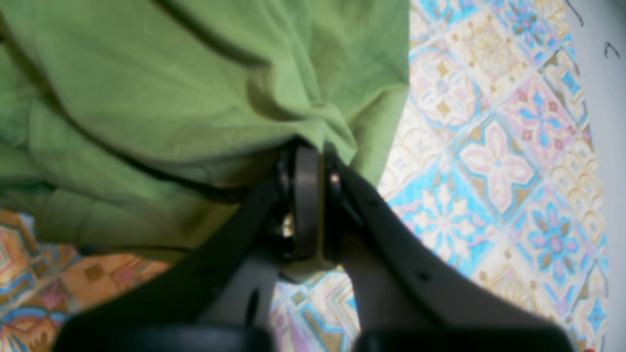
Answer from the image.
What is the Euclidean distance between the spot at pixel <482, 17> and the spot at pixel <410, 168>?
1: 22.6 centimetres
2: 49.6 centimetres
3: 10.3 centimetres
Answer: 1
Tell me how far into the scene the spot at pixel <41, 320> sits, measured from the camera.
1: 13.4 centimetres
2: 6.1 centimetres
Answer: 1
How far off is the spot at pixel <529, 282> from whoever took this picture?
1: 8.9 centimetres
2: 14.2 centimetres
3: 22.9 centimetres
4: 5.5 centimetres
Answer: 3
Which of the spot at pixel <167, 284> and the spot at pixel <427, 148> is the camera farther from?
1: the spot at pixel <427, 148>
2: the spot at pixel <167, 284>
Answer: 1
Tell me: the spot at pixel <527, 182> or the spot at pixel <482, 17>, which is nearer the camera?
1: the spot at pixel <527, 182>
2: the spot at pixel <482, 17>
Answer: 1
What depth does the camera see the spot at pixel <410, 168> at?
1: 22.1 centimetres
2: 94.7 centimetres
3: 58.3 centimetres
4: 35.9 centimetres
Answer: 1
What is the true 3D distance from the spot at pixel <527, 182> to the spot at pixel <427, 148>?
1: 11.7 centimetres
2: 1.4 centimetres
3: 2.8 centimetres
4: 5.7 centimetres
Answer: 1
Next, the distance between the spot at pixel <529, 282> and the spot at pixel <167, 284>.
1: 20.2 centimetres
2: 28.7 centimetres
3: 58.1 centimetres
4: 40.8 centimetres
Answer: 2
